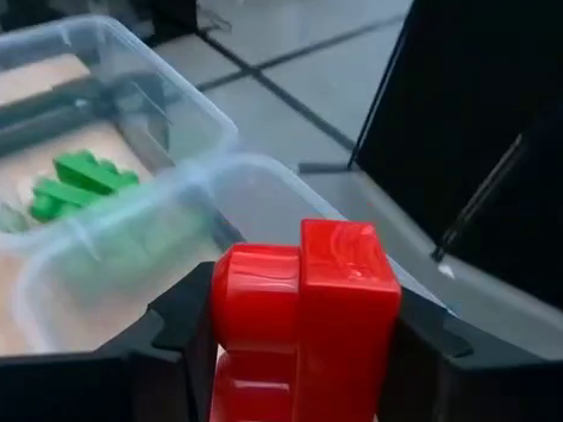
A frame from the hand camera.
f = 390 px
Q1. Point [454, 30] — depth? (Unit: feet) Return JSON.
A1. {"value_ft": 4.0}

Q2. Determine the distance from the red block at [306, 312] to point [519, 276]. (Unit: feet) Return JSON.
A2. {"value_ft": 5.2}

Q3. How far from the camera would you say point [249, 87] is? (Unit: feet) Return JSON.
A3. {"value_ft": 7.2}

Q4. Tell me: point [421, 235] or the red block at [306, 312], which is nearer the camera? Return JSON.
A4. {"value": "red block at [306, 312]"}

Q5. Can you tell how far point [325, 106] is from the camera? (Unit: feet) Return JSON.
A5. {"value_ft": 7.2}

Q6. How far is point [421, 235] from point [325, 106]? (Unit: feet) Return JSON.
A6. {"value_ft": 3.1}

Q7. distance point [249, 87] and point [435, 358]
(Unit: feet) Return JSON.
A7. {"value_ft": 7.5}

